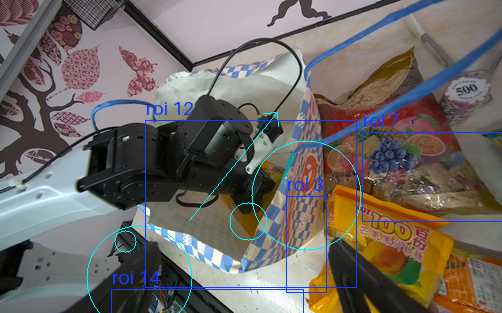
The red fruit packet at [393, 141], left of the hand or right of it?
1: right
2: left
1
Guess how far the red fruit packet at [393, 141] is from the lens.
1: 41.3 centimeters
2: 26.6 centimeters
2
